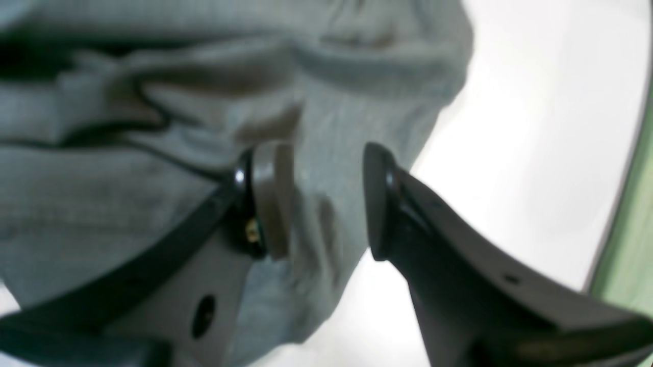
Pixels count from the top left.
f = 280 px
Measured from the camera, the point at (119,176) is 11.5 cm away.
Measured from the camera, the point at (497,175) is 17.9 cm away.
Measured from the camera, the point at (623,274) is 20.9 cm away.
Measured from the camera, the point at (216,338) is 7.8 cm away.
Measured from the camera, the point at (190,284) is 6.3 cm away.
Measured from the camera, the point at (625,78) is 20.0 cm away.
